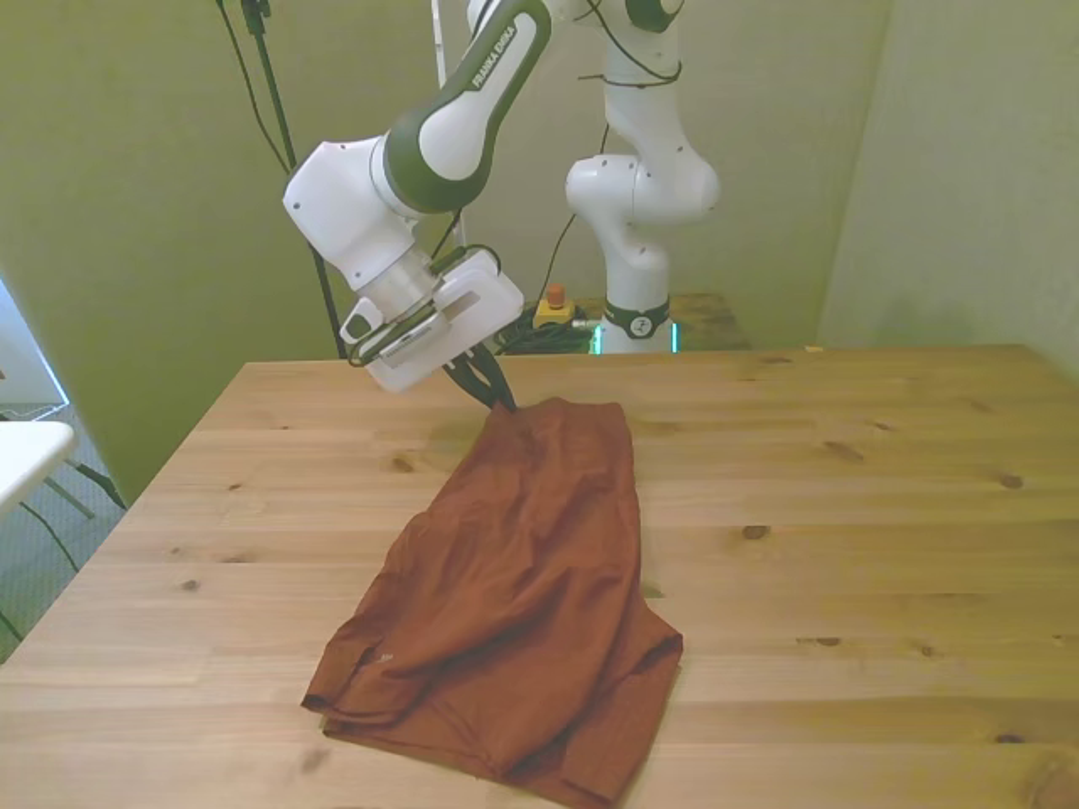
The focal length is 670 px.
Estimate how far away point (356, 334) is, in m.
0.734
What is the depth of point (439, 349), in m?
0.750
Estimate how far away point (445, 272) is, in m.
0.713
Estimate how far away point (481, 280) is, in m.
0.698
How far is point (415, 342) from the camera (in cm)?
74.9
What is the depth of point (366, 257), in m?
0.675
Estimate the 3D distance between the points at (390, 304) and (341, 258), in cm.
6.6
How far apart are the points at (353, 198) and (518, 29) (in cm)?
23.2
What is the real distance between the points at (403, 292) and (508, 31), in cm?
27.4
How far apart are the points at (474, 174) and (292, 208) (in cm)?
18.6
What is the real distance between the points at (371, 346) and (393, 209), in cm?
15.3
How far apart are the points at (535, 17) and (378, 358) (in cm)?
39.2
